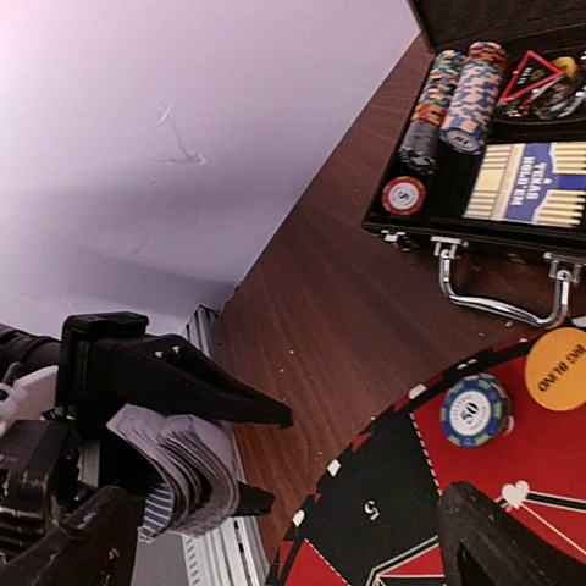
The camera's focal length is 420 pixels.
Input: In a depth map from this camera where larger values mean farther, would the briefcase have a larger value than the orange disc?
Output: yes
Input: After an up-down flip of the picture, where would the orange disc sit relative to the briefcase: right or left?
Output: right
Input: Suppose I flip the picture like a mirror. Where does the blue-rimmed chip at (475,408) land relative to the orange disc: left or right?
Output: right
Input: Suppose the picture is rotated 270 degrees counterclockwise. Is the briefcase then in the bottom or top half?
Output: bottom
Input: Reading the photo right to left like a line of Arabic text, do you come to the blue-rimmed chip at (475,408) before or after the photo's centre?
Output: before
